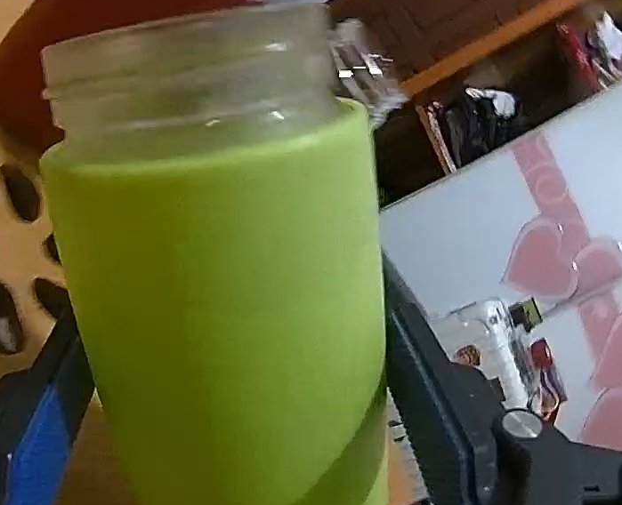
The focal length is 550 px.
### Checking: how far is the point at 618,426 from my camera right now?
123.7 cm.

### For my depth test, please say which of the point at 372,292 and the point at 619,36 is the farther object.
The point at 619,36.

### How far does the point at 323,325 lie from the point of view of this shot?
8.6 cm.

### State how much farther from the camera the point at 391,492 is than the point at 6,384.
25.4 cm.

